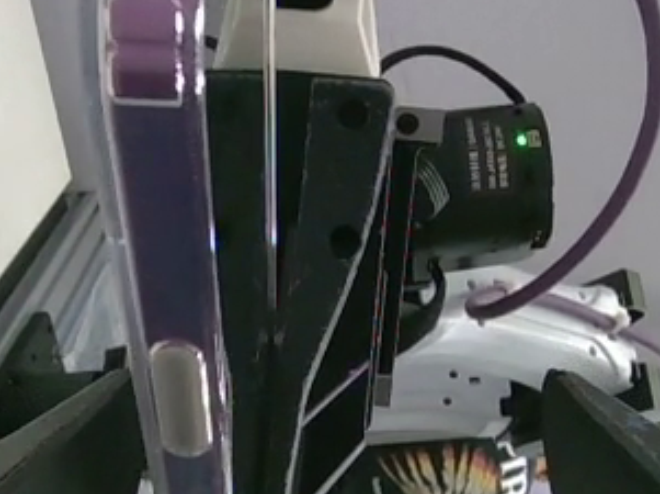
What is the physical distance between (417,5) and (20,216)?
0.368 m

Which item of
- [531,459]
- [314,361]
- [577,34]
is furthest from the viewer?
[577,34]

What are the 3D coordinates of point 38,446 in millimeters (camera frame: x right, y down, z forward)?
(-36, 25, 105)

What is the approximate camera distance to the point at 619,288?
53.7 cm

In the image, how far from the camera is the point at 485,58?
0.758 m

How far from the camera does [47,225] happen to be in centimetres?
72.4

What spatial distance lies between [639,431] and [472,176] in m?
0.193

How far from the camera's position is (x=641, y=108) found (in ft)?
2.534

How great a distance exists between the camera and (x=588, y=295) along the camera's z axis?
52.0 cm

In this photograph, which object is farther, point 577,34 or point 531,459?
point 577,34

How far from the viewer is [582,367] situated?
0.484 m

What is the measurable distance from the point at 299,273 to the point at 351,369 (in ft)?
0.119

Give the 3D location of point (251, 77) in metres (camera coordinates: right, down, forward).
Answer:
(-0.020, -0.042, 0.220)

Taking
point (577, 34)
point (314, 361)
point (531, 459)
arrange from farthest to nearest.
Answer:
point (577, 34)
point (531, 459)
point (314, 361)

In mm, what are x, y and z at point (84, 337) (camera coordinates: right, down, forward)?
(-207, 77, 731)

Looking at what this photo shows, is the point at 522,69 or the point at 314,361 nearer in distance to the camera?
the point at 314,361

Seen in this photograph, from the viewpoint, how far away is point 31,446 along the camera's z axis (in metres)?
0.106

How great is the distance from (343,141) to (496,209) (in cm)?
10.6

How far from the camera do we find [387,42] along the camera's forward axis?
2.474 ft

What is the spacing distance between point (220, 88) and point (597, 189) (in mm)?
650

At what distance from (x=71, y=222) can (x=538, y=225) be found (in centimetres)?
53.9

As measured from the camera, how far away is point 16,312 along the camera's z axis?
24.10 inches
